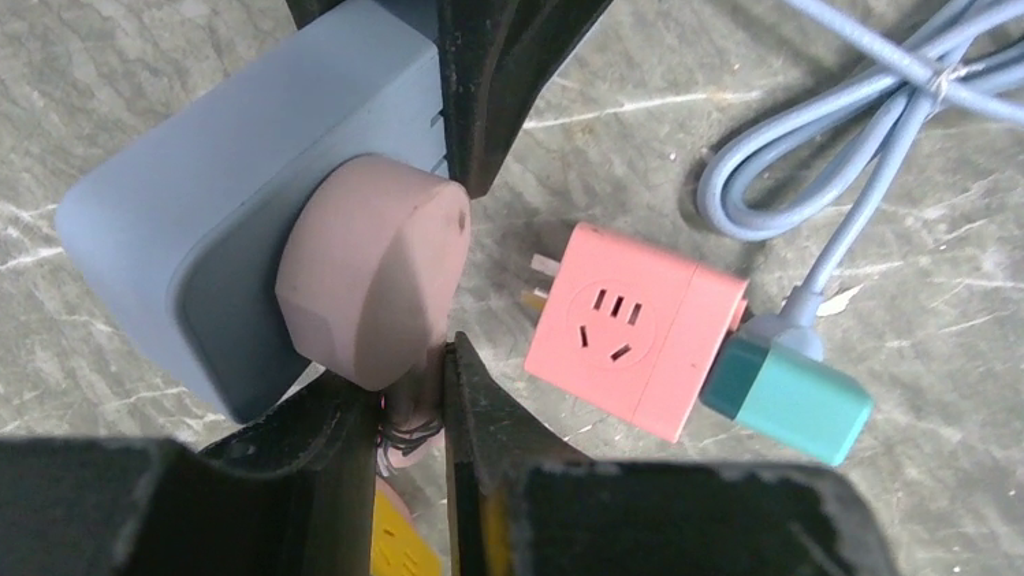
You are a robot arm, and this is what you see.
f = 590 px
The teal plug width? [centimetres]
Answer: roughly 2.7 centimetres
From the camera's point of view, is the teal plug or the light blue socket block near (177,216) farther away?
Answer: the teal plug
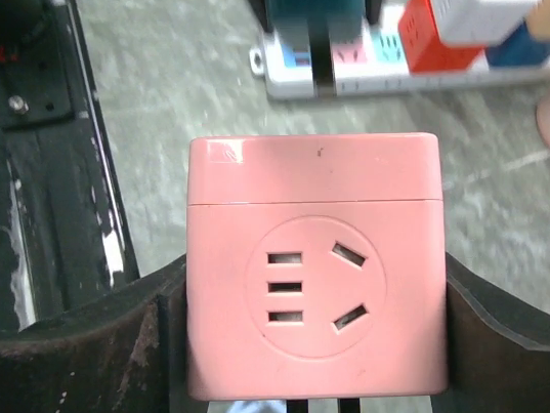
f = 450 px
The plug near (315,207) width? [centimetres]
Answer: roughly 5.6 centimetres
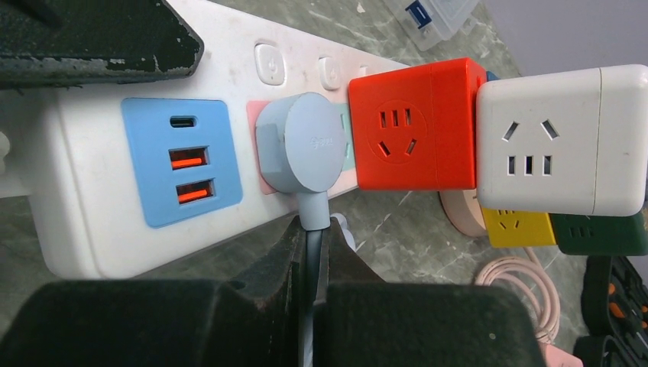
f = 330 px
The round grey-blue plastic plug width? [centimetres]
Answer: roughly 3.2 centimetres
